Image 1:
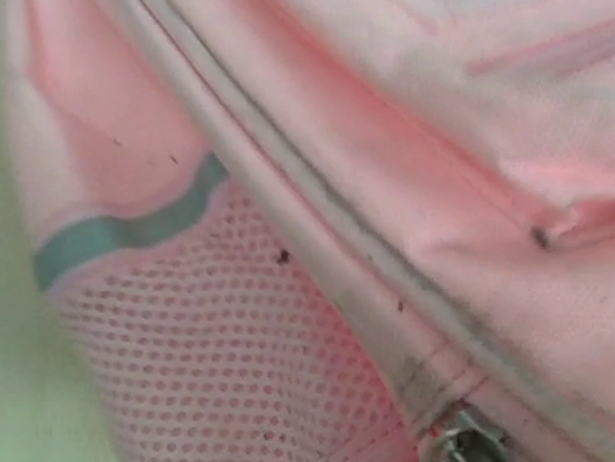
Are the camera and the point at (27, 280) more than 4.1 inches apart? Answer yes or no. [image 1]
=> yes
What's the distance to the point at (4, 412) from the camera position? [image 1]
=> ~8.1 inches
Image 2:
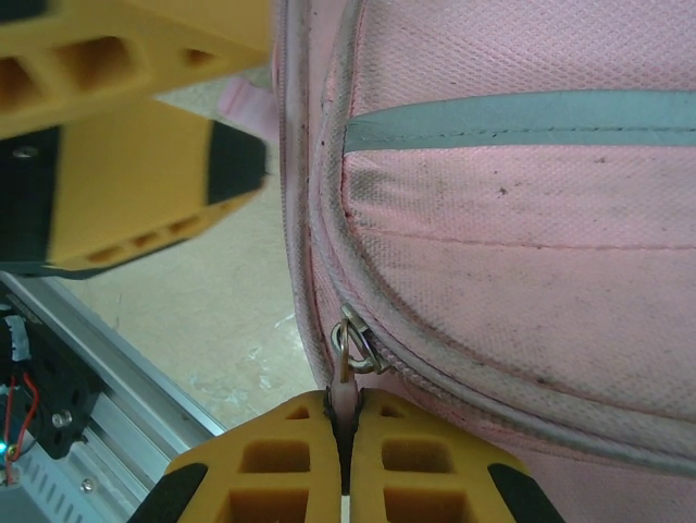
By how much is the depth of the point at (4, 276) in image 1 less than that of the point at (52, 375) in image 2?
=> 3.7 inches
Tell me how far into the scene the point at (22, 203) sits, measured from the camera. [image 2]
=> ~4.4 inches
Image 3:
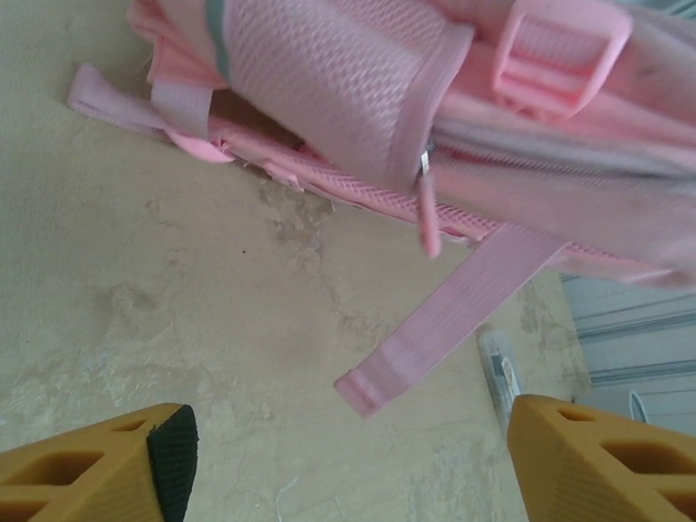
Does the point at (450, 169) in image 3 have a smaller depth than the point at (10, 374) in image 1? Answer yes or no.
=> yes
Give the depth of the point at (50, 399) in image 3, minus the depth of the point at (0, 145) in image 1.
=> -1.8 inches
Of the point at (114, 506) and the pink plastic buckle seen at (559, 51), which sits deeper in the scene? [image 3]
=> the pink plastic buckle seen at (559, 51)
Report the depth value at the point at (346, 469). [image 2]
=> ~2.7 inches
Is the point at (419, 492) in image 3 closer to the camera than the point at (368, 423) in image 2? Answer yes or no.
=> no
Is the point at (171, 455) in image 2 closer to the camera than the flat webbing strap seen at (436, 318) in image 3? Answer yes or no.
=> no
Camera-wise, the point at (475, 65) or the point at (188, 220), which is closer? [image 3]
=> the point at (475, 65)
